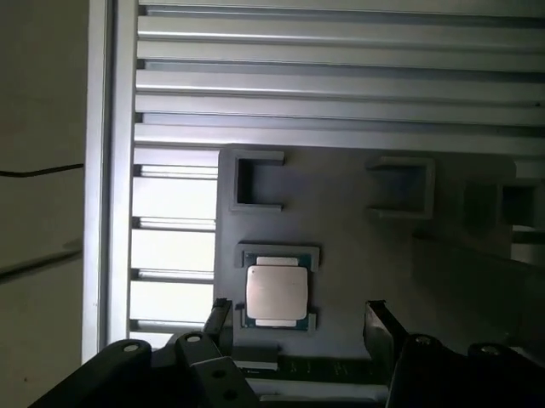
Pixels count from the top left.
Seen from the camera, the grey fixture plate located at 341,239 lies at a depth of 9.6 in.
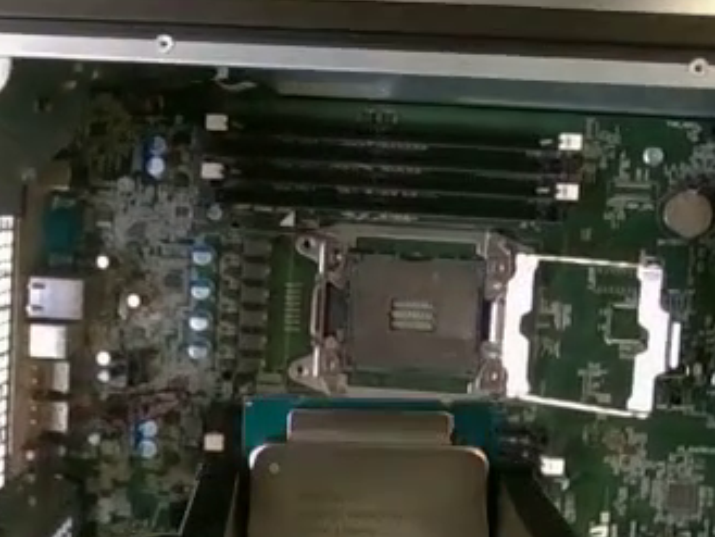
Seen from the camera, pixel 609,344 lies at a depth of 15.1 in.
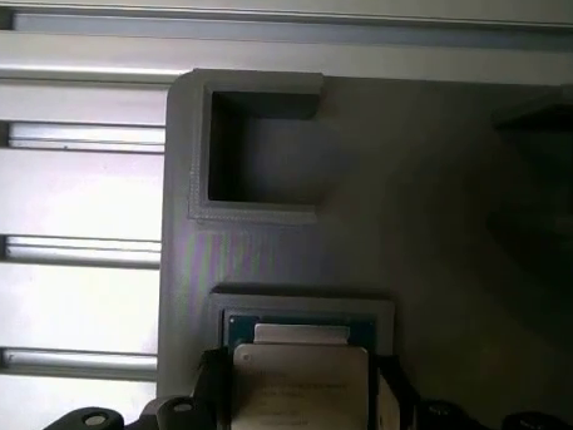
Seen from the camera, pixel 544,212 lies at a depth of 6.6 in.
